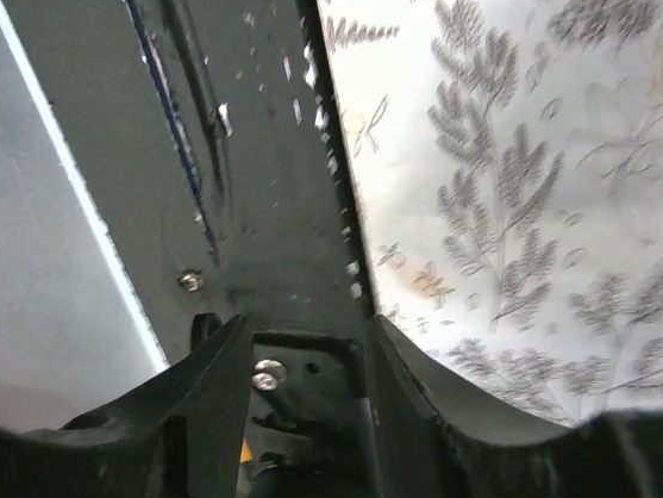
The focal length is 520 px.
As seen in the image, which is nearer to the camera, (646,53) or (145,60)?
(646,53)

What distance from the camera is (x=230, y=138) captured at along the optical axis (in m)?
0.185

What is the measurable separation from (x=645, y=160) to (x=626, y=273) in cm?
3.6

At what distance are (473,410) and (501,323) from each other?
112 mm

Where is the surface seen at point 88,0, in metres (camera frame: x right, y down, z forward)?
(-0.084, -0.086, 0.175)

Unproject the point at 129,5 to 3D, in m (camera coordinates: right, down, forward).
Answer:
(-0.068, -0.082, 0.171)

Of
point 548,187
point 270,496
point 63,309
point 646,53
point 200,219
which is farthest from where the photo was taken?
point 63,309

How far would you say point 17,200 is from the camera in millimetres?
245

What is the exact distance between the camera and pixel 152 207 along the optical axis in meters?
0.213

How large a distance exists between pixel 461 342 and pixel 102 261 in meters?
0.169

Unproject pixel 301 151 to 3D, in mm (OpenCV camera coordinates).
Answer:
(-10, -33, 177)

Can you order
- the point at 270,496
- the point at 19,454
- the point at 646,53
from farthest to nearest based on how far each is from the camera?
the point at 270,496 > the point at 646,53 > the point at 19,454

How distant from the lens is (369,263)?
192 millimetres

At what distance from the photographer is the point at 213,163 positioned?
193 mm

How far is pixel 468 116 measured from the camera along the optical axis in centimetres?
15.2

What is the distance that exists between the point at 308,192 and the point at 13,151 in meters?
0.145

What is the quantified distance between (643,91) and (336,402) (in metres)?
0.161

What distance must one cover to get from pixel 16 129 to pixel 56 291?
0.093 meters

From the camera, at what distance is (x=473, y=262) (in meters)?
0.176

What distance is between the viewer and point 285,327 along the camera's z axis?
0.221 meters

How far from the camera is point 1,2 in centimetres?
18.9

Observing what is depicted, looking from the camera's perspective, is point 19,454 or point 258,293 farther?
point 258,293

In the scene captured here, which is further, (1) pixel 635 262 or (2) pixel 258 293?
(2) pixel 258 293
